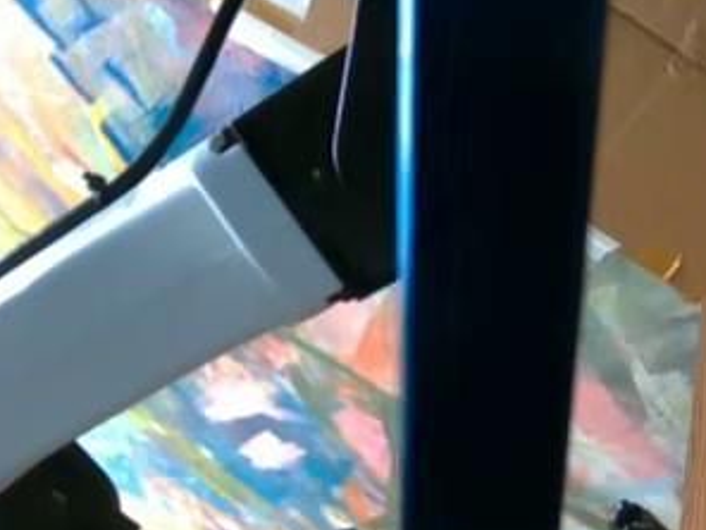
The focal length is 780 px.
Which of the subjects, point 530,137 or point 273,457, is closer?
point 530,137

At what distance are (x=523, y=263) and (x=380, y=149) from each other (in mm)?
140

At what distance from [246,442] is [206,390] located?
0.442 ft

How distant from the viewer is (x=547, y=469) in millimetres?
61

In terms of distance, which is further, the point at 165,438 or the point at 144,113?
the point at 165,438

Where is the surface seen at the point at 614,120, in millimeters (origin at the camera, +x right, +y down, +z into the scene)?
(235, -130, 675)

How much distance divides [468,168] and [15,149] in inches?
43.93

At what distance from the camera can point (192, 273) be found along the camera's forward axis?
0.721 ft

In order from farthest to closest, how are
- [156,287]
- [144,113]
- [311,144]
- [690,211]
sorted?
1. [144,113]
2. [690,211]
3. [156,287]
4. [311,144]

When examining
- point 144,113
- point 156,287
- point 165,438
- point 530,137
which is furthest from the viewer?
point 165,438

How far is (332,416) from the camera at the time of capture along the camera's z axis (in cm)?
121.5

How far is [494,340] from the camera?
0.192ft

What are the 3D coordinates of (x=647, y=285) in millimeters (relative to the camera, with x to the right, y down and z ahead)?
(317, 21, 797)

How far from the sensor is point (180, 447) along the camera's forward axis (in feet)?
4.876

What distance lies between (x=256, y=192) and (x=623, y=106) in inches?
21.22

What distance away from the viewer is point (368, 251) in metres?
0.205

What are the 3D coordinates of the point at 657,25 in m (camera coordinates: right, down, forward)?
(0.247, -0.195, 0.604)

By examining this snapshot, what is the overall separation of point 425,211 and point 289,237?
0.502ft

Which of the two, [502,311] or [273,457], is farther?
[273,457]

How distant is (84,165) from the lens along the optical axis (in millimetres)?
1036

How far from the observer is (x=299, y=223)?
207 mm

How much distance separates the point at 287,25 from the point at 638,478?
73.8 cm

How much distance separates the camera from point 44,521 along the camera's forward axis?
13.40 inches
